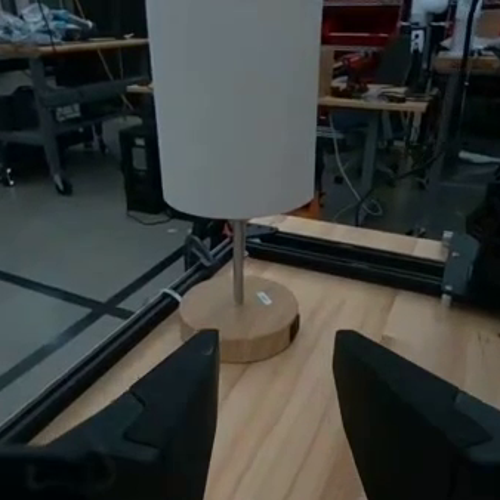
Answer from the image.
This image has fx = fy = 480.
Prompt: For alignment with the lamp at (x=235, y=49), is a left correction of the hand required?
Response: yes

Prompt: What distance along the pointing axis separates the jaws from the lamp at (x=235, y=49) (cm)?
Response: 32.2

